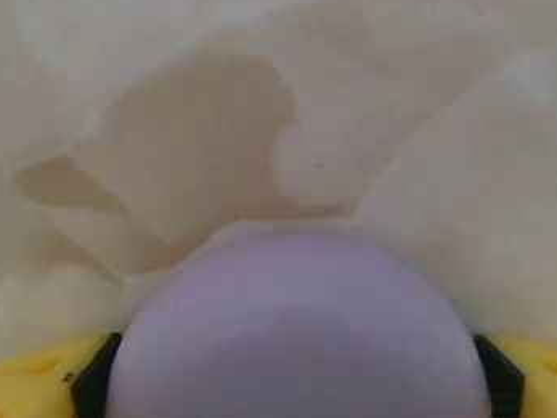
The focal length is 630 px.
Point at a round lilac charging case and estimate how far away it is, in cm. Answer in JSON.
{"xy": [296, 372], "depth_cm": 7.4}
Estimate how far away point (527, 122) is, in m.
0.083
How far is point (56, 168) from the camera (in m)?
0.086
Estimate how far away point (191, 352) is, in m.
0.074
